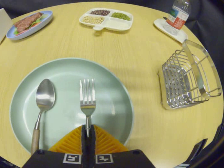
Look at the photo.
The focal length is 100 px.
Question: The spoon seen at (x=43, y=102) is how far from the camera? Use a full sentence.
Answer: Looking through the camera, the spoon seen at (x=43, y=102) is about 138 mm away.

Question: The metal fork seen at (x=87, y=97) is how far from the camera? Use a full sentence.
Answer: Looking through the camera, the metal fork seen at (x=87, y=97) is about 158 mm away.

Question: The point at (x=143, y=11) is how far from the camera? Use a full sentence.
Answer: Looking through the camera, the point at (x=143, y=11) is about 370 mm away.

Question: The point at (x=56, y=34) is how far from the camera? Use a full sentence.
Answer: Looking through the camera, the point at (x=56, y=34) is about 222 mm away.

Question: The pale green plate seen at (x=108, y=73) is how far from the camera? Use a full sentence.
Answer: Looking through the camera, the pale green plate seen at (x=108, y=73) is about 163 mm away.

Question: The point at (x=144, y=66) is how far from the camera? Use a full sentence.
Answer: Looking through the camera, the point at (x=144, y=66) is about 207 mm away.

